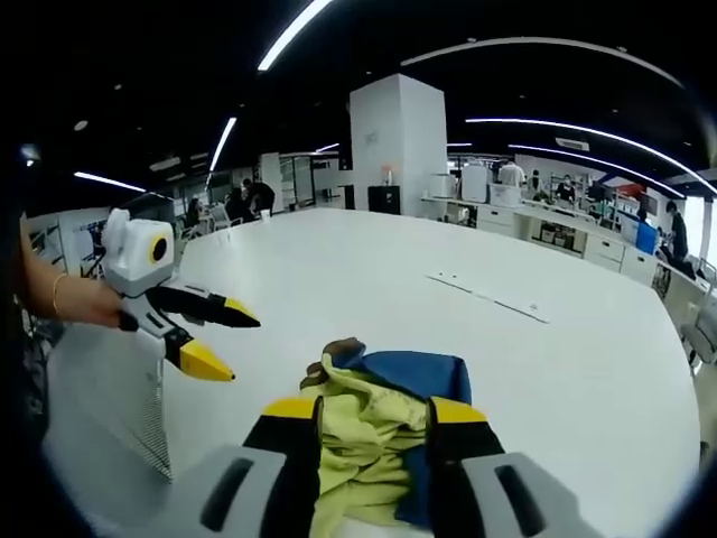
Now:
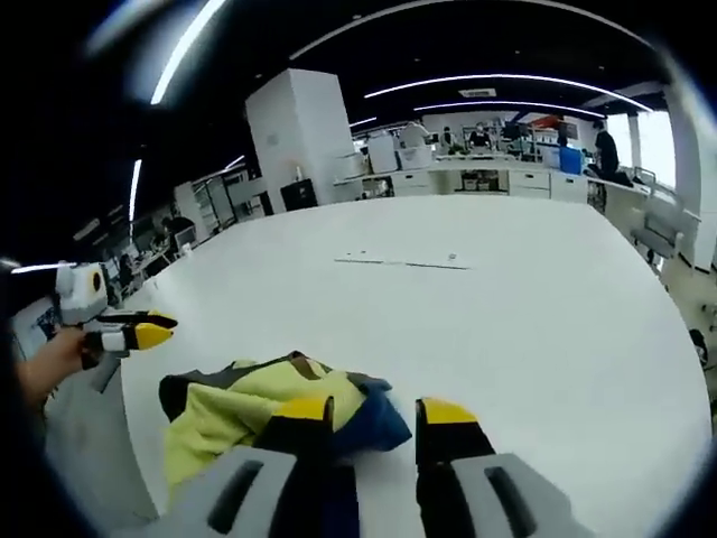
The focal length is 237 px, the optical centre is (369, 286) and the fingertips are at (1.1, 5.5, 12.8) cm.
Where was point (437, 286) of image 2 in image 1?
[513, 330]
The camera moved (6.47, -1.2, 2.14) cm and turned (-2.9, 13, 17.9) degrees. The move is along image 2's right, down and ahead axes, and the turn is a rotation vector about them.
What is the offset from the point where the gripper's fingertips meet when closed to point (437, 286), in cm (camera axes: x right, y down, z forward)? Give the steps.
Same point in image 1: (513, 330)
Lens distortion: too large to triangulate
Depth by eye: about 35.7 cm
Right of the camera: about 10.5 cm
Down from the camera: about 0.0 cm
From the fingertips = (right, down, depth) - fingertips = (10.5, 0.0, 35.7) - (1.1, 5.5, 12.8) = (9.4, -5.5, 22.9) cm
Is that point where the fingertips would close? no
